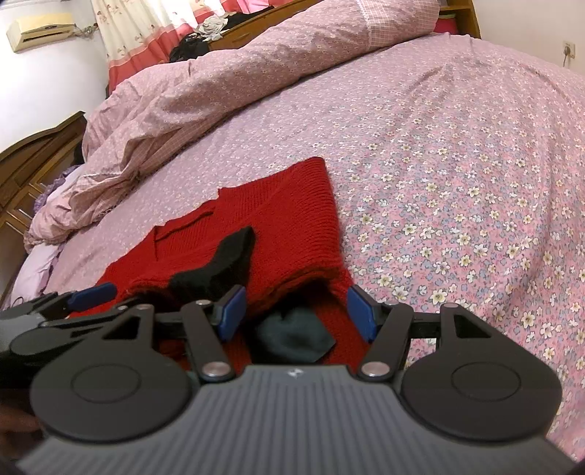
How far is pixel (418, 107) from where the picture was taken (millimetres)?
330
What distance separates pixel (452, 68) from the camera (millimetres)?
352
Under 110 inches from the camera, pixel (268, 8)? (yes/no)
Yes
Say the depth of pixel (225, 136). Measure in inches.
23.7
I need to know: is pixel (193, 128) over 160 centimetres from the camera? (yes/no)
No
